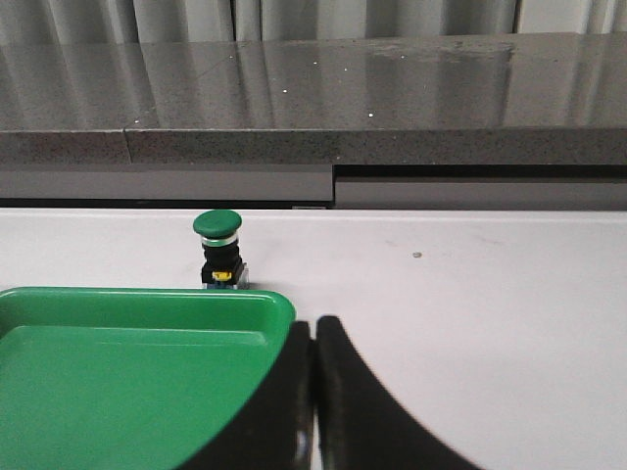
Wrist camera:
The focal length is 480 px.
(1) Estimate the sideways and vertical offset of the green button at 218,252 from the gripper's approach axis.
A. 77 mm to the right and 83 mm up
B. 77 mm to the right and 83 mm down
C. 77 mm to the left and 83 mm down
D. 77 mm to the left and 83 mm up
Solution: C
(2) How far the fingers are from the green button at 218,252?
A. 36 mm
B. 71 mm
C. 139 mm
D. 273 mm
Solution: D
